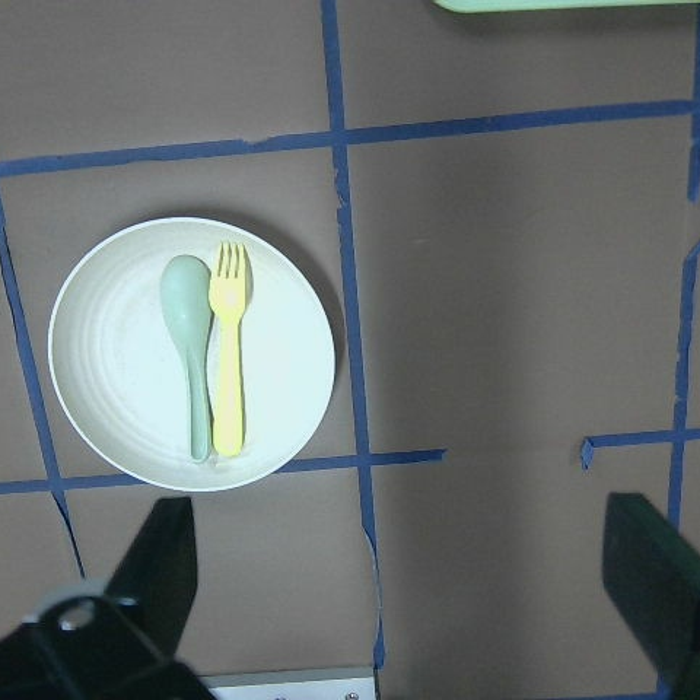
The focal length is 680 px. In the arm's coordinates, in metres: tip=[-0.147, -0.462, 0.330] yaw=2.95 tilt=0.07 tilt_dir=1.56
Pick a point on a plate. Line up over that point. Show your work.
Plate: at (118, 375)
Where the gripper would land: (369, 274)
Gap right in the image ≈ -0.187 m
Gap up in the image ≈ -0.072 m
Image right, in the arm's axes = (cos(yaw), sin(yaw)) = (cos(2.95), sin(2.95)) = (-0.982, 0.190)
Image up, in the arm's axes = (-sin(yaw), cos(yaw)) = (-0.190, -0.982)
Move = gap right × image right + gap up × image up = -0.187 × (-0.982, 0.190) + (-0.072) × (-0.190, -0.982) = (0.197, 0.035) m
New position = tip + move = (-0.147, -0.462) + (0.197, 0.035) = (0.050, -0.427) m
Distance to move = √(0.197² + 0.035²) = 0.200 m
Lined up already (within 0.02 m)? 0.200 ≥ 0.02, so no
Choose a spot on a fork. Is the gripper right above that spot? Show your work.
Fork: at (228, 276)
Where the gripper would land: (369, 274)
Gap right in the image ≈ -0.097 m
Gap up in the image ≈ 0.004 m
Image right, in the arm's axes = (cos(yaw), sin(yaw)) = (cos(2.95), sin(2.95)) = (-0.982, 0.190)
Image up, in the arm's axes = (-sin(yaw), cos(yaw)) = (-0.190, -0.982)
Move = gap right × image right + gap up × image up = -0.097 × (-0.982, 0.190) + 0.004 × (-0.190, -0.982) = (0.094, -0.022) m
New position = tip + move = (-0.147, -0.462) + (0.094, -0.022) = (-0.053, -0.484) m
Distance to move = √(0.094² + (-0.022)²) = 0.097 m
Lined up (within 0.02 m)? 0.097 ≥ 0.02, so no
